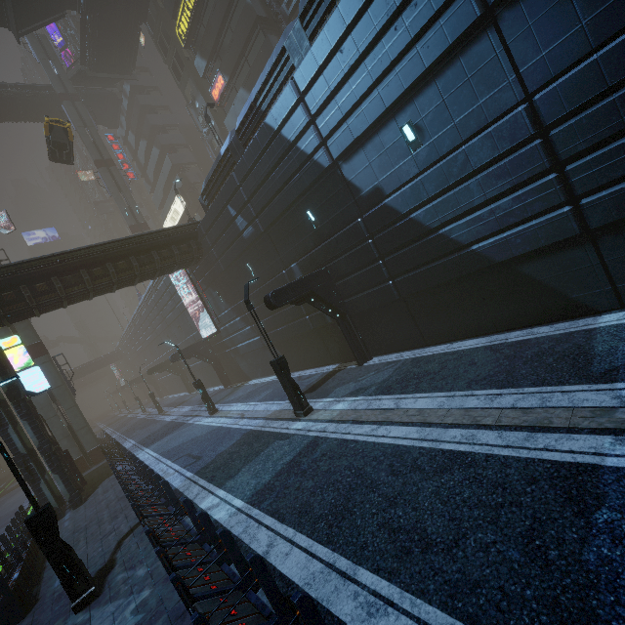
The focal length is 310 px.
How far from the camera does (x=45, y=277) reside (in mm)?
16641

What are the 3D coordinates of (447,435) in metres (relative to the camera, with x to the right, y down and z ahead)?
(2.97, 2.69, 6.87)

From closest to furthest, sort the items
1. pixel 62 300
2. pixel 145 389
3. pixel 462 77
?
pixel 462 77 < pixel 62 300 < pixel 145 389

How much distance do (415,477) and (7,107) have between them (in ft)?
190

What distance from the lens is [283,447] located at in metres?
10.4

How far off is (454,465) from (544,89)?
9200mm

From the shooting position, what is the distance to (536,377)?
728cm

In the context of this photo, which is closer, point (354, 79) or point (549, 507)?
point (549, 507)

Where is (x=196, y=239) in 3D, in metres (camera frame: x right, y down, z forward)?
(-8.27, -5.20, 22.33)

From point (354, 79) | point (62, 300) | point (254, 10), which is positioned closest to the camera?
point (354, 79)

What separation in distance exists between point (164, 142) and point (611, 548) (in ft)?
178

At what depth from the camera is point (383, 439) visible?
26.0ft

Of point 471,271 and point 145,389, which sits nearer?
point 471,271

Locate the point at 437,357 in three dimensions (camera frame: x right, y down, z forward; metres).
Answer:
(4.51, 1.63, 11.22)

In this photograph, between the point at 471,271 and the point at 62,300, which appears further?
the point at 62,300

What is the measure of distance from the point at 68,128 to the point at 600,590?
108 feet

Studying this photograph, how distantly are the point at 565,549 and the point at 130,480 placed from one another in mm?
14993

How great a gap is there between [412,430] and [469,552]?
3481mm

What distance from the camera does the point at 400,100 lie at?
9.89 meters

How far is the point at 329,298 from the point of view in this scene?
47.0 ft

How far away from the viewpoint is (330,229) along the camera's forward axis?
45.9 ft

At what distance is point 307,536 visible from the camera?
6031 mm

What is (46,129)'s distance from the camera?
73.5 ft
